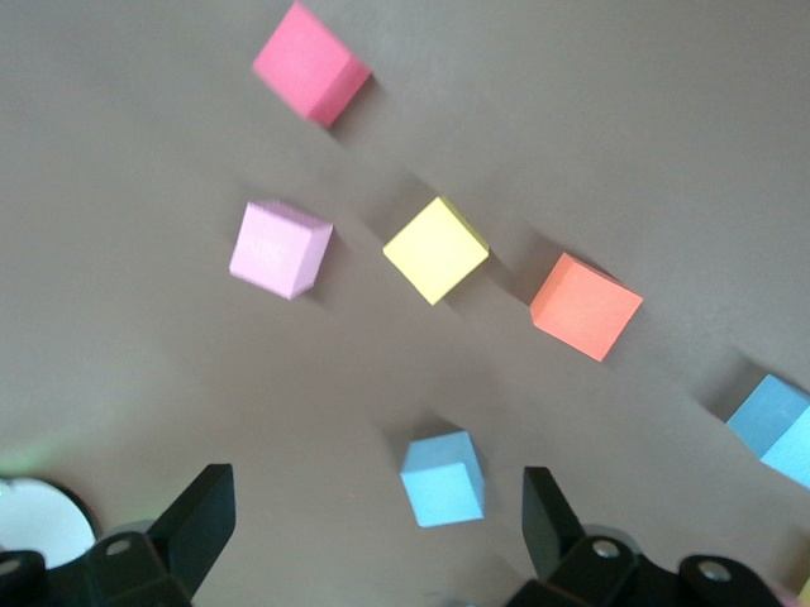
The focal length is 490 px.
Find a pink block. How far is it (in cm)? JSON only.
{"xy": [305, 63], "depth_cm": 37.4}
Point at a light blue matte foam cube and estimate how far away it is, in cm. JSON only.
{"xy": [443, 479], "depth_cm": 44.6}
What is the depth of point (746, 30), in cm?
37.4
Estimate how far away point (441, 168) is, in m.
0.44
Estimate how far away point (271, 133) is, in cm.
45.2
